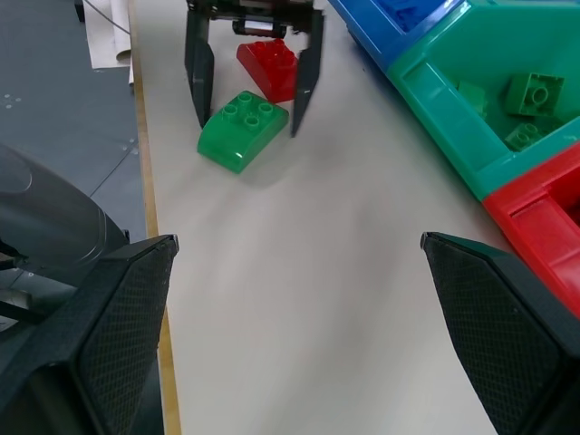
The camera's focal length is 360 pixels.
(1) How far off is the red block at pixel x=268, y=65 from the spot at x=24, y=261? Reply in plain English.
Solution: It's about 308mm.
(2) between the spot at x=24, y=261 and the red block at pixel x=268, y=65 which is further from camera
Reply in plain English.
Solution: That's the spot at x=24, y=261.
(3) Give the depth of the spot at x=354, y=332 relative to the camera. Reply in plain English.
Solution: Around 179mm.
